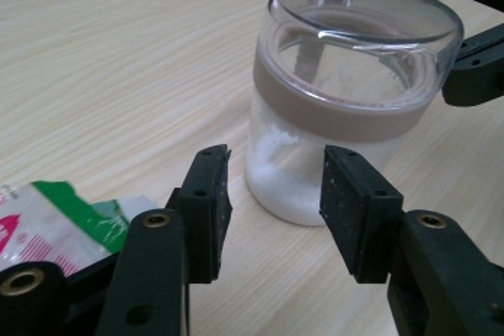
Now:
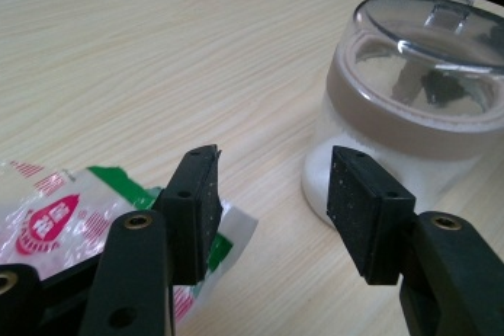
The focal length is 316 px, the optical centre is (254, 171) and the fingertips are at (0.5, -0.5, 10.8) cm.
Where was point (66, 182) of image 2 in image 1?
[6, 200]
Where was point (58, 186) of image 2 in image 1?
out of view
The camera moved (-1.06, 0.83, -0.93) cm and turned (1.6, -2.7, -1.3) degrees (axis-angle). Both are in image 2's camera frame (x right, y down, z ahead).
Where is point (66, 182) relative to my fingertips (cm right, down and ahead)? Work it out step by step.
Match in image 1: (6, 200)
Lens distortion: small
Without the rotation = (6, 200) rotated by (-1.6, 2.7, 1.3) degrees = (28, 202)
Shift in x = 28 - 66 = -38 px
Pixels from centre = 28 - 254 = -226 px
Depth = (focal length * move right - pixels from centre * move ahead) / shift = (316 * (-1.06) - (-226) * (-0.93)) / (-38) = (-334.96 - 210.18) / (-38) = -545.14 / (-38) = 14.3 cm
Right of the camera = (x - centre x) * depth / focal length = (66 - 254) * 14.3 / 316 = -8.5 cm
Down from the camera = (y - centre y) * depth / focal length = (182 - 171) * 14.3 / 316 = 0.5 cm
Offset = (right, down, depth) - fingertips = (-8.5, 0.5, 14.3) - (0.5, -0.5, 10.8) = (-9.0, 1.0, 3.5) cm
If I closed now, would that point be between the fingertips? no
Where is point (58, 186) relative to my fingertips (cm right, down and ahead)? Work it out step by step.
Match in image 1: out of view, so can't triangulate
Depth ~ 14.2 cm
Right of the camera = (x - centre x) * depth / focal length = (58 - 254) * 14.2 / 316 = -8.8 cm
Down from the camera = (y - centre y) * depth / focal length = (186 - 171) * 14.2 / 316 = 0.7 cm
Offset = (right, down, depth) - fingertips = (-8.8, 0.7, 14.2) - (0.5, -0.5, 10.8) = (-9.3, 1.2, 3.4) cm
If I closed now, would that point be between the fingertips? no
